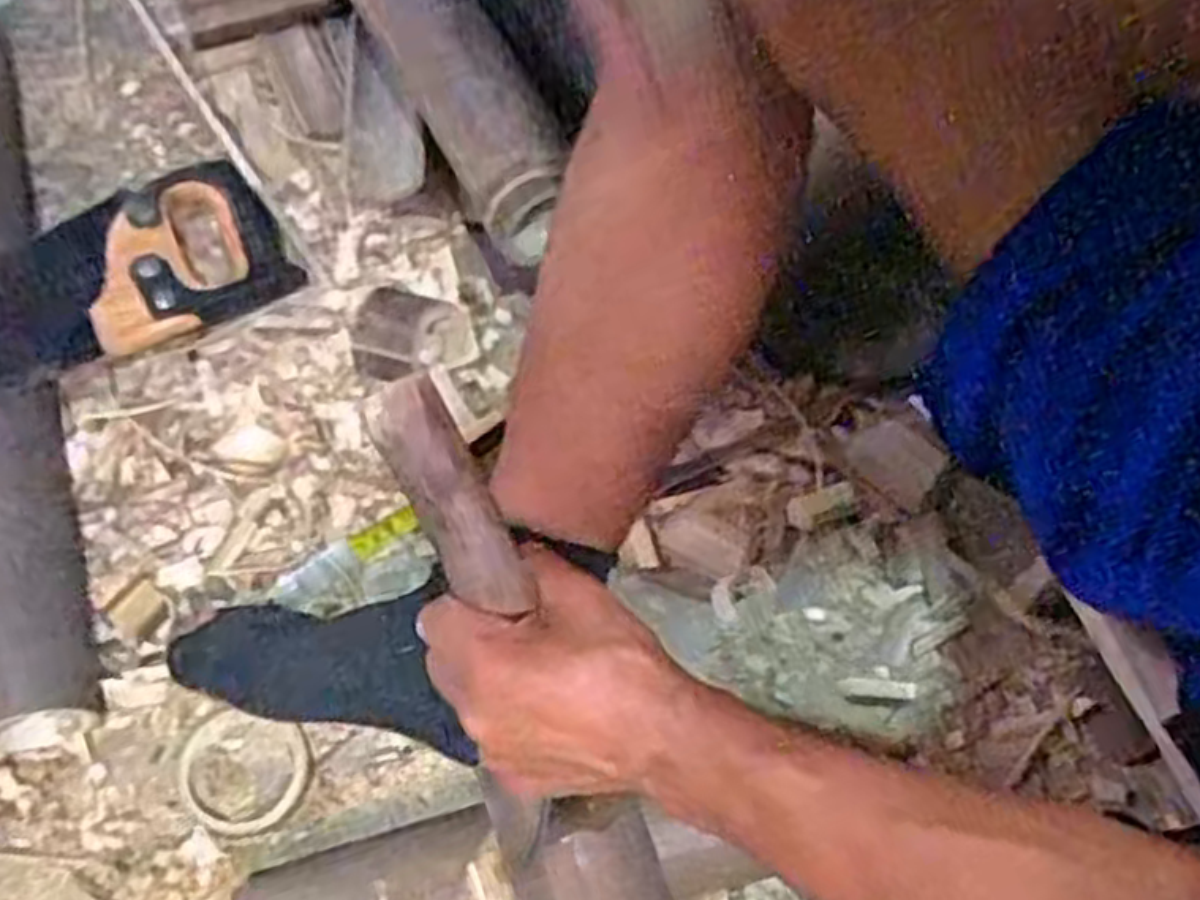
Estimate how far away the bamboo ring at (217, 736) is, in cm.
65.2
